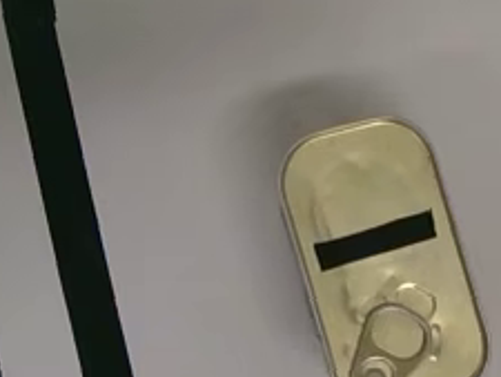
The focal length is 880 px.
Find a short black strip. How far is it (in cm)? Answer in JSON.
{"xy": [379, 237], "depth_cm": 30.5}
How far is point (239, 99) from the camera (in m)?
0.349
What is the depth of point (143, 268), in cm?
33.8
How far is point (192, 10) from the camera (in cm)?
34.9
